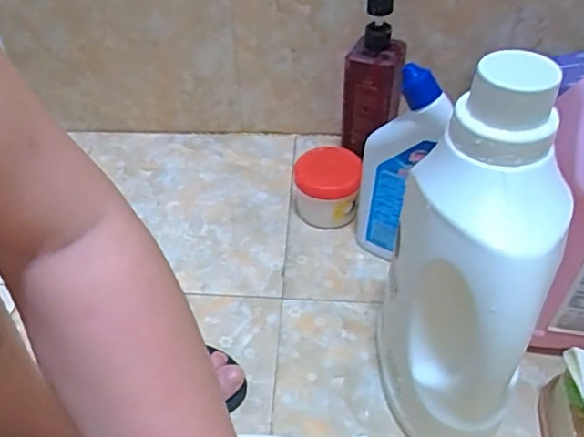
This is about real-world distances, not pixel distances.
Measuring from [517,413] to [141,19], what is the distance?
0.62 meters

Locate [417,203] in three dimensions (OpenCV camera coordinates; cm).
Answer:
(8.7, -1.0, 39.9)

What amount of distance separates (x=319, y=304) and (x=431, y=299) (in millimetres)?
212

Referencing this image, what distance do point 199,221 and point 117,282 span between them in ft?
1.49

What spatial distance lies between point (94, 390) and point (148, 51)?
0.59 meters

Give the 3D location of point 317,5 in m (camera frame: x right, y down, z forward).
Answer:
(0.030, -0.262, 0.711)

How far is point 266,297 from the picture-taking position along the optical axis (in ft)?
2.05

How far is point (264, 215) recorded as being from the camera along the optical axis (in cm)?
71.4

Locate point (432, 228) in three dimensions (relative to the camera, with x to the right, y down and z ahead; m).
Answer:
(0.093, 0.007, 0.384)

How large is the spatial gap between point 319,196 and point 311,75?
0.663 feet

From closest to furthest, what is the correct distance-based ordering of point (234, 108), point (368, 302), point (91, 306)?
1. point (91, 306)
2. point (368, 302)
3. point (234, 108)

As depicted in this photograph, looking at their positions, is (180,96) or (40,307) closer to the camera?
(40,307)

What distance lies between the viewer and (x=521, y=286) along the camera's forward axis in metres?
0.34

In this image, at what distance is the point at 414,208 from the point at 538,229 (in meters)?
0.08

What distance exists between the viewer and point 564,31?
27.06 inches

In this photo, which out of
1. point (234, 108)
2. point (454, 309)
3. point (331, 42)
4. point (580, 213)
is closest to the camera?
point (454, 309)

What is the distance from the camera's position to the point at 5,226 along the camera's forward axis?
23.5cm

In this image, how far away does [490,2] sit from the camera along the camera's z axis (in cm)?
69.7

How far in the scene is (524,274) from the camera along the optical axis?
341 mm

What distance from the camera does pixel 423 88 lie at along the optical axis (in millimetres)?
528

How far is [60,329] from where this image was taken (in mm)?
258

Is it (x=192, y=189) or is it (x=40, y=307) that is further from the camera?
(x=192, y=189)

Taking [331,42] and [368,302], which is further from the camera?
[331,42]
